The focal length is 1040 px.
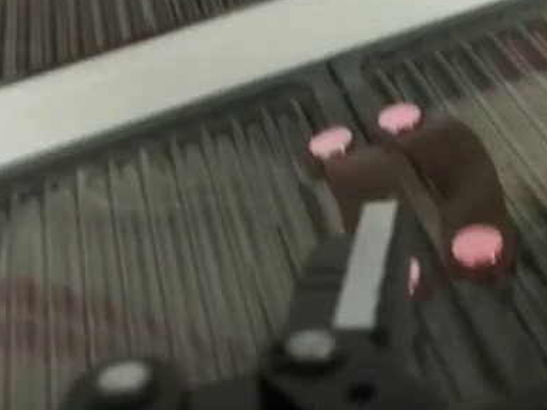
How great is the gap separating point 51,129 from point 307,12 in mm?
115

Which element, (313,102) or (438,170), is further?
(313,102)

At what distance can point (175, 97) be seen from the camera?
1.426 feet

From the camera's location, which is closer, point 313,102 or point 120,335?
point 120,335

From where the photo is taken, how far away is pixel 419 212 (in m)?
0.331

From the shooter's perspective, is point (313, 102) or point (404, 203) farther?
point (313, 102)

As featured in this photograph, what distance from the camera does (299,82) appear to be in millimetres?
419

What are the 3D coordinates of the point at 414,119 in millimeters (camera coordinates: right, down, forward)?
(51, -31, 378)

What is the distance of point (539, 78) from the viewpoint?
14.89 inches

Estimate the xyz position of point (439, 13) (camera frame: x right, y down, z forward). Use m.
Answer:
(0.069, -0.080, 0.429)

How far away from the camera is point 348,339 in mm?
120

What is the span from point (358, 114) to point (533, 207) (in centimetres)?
9.3

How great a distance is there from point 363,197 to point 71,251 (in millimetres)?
100

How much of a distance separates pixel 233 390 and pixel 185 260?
0.235 m

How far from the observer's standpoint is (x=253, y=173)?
15.03 inches

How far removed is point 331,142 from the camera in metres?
0.382

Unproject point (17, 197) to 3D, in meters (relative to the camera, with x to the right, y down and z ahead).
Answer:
(-0.090, -0.003, 0.407)

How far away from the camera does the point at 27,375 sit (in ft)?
1.084

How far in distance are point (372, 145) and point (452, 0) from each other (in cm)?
9.9

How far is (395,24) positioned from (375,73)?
3.4 centimetres

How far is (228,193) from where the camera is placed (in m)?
0.377
